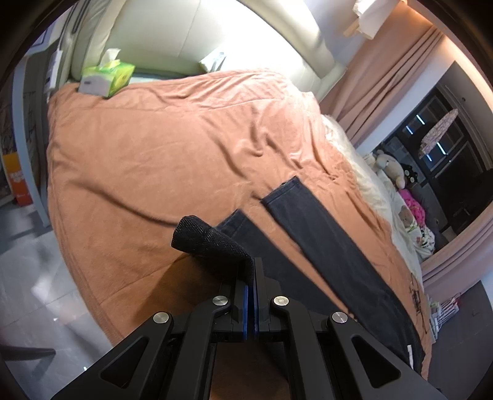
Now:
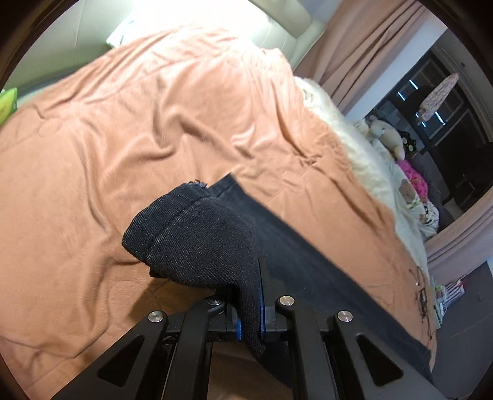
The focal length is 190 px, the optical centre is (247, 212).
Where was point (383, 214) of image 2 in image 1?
[381, 224]
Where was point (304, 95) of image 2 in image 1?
[326, 130]
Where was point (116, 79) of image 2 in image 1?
[221, 97]
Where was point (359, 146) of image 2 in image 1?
[365, 172]
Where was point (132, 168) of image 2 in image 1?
[245, 156]
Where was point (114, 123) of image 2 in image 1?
[225, 126]
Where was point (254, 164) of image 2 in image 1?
[302, 172]
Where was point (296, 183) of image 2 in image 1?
[324, 188]
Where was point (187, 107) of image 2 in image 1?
[269, 130]
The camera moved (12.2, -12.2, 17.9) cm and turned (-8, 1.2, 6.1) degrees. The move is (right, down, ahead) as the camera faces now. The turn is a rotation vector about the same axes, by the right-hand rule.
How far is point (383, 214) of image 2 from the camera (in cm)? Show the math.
Same point in image 1: (381, 224)
Lens distortion: too large to triangulate
Depth by eye ≈ 56.2 cm
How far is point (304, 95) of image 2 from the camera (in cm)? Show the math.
Same point in image 1: (326, 130)
Lens distortion: too large to triangulate
Depth by eye ≈ 67.2 cm
